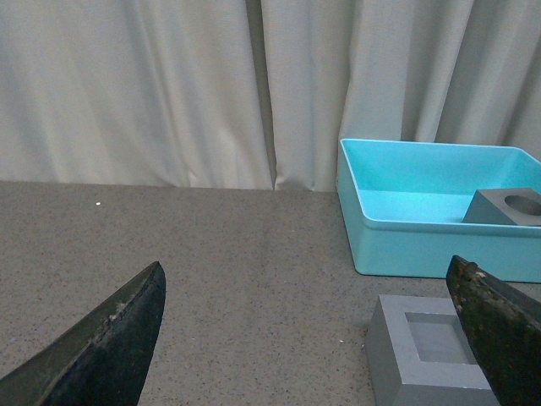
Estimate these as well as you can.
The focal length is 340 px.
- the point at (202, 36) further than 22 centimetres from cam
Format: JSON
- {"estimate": true}
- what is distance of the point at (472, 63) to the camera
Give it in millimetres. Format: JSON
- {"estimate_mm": 547}
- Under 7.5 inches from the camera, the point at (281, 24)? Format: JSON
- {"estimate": false}
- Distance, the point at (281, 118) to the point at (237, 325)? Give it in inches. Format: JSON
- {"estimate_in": 12.9}
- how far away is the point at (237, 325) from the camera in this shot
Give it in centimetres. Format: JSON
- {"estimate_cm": 39.4}
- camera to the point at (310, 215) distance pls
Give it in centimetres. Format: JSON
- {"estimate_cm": 58.4}
